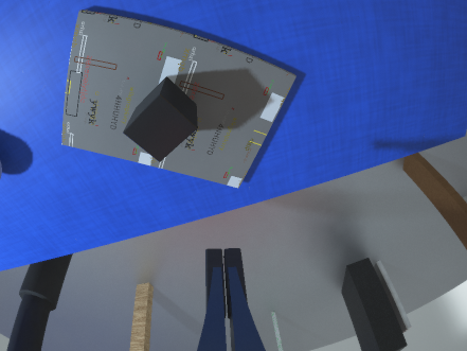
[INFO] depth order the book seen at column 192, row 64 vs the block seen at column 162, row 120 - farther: book
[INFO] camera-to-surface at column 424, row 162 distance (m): 1.138
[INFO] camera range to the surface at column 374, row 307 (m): 1.530
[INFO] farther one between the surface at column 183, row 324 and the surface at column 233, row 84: surface at column 183, row 324
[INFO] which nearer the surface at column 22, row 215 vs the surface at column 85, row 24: surface at column 85, row 24
